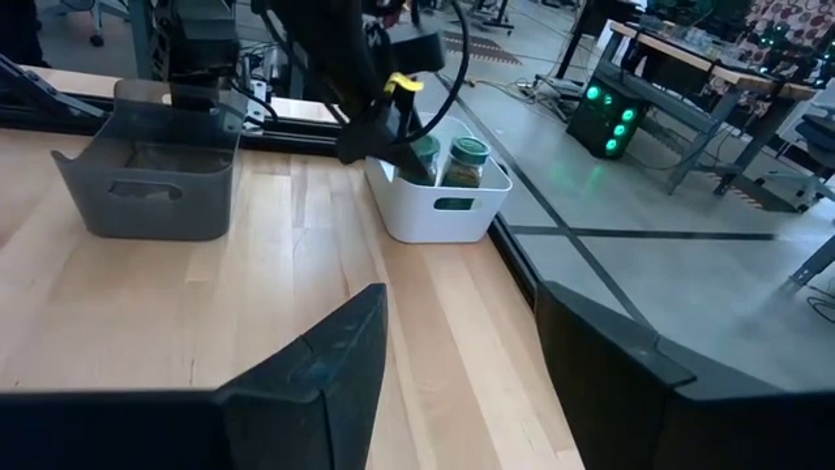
[INFO] L/R of the green-lidded jar located at (467, 150) w.r.t. gripper: Right.
[INFO] distance from camera to the green-lidded jar located at (467, 150): 0.469 meters.
